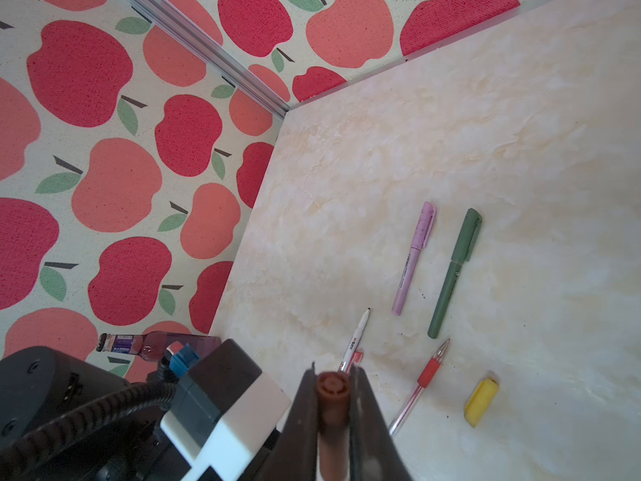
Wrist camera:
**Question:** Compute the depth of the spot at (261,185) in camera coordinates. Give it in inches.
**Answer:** 28.2 in

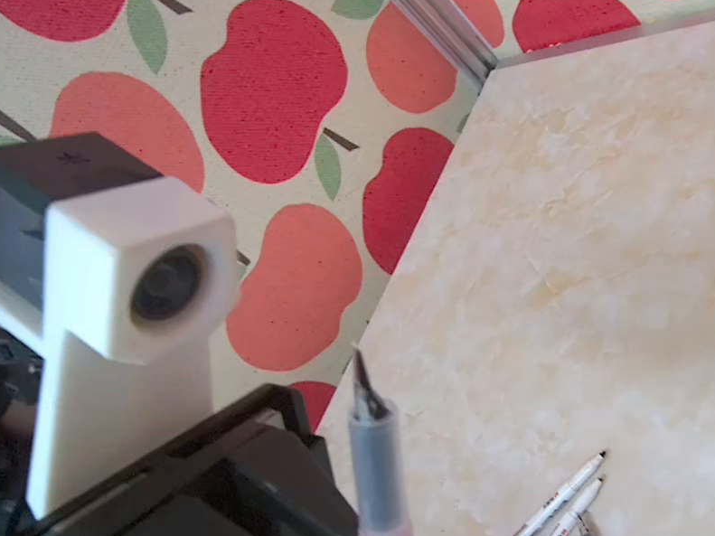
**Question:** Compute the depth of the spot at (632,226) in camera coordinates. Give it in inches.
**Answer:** 18.1 in

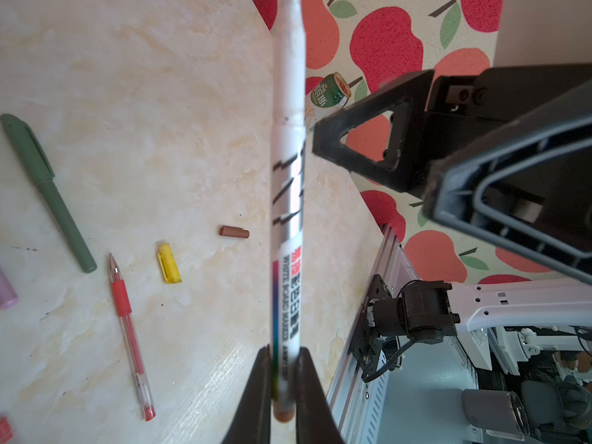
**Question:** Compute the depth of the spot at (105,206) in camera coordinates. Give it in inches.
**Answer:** 9.2 in

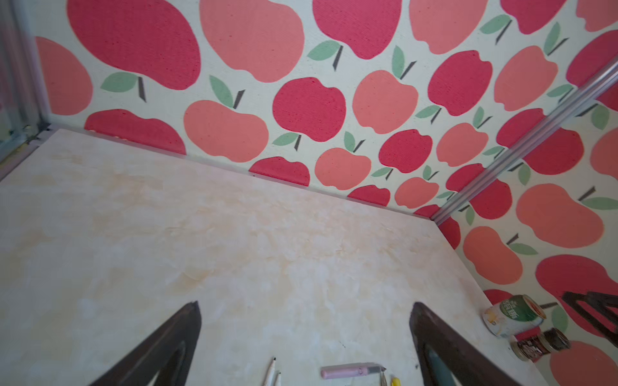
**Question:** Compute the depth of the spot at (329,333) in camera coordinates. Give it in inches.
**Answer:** 14.6 in

